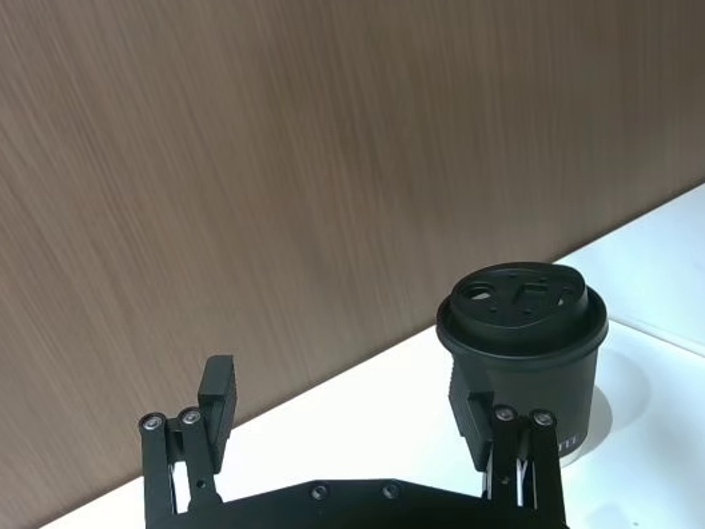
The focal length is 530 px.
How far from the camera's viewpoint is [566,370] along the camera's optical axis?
10.58 inches

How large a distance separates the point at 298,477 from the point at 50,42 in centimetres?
30.8

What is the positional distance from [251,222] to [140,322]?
10.4cm

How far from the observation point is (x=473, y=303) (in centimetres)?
29.4

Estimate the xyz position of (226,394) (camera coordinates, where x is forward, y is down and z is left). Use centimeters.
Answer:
(16.3, 4.1, 4.0)

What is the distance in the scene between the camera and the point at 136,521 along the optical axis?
13.78 inches

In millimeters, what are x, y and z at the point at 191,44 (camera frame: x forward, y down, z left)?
(319, -136, 100)

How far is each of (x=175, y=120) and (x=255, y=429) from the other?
23.8 cm

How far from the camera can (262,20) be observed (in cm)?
33.5

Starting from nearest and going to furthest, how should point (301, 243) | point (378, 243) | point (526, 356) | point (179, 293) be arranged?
point (526, 356)
point (179, 293)
point (301, 243)
point (378, 243)

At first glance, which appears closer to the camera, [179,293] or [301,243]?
[179,293]

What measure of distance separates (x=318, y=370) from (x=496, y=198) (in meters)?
0.217

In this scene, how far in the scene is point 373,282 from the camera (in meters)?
0.437

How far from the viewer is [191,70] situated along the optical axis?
32.3cm

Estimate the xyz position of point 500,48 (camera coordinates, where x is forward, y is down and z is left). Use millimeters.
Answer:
(427, -173, -118)

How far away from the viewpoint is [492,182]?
18.29 inches

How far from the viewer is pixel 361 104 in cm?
38.5

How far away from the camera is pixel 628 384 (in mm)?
362

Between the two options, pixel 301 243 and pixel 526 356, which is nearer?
pixel 526 356

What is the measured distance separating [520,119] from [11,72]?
378mm

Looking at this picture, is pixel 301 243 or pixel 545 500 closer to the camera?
pixel 545 500

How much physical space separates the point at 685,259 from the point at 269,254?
0.368 metres

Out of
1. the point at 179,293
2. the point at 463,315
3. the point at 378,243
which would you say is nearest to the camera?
the point at 463,315
